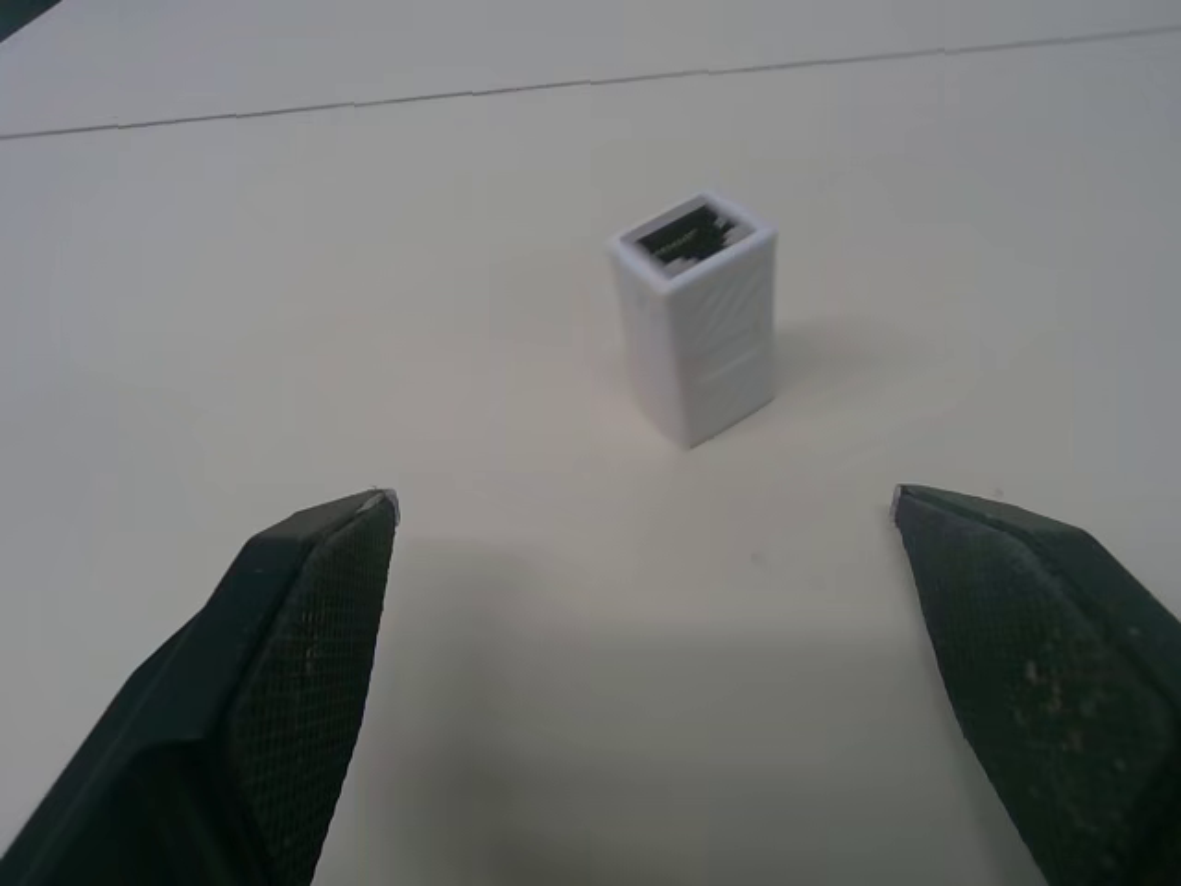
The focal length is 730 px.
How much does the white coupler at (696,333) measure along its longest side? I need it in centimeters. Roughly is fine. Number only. 4
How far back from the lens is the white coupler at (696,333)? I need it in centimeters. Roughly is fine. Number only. 11
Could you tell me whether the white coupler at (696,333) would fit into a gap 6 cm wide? yes
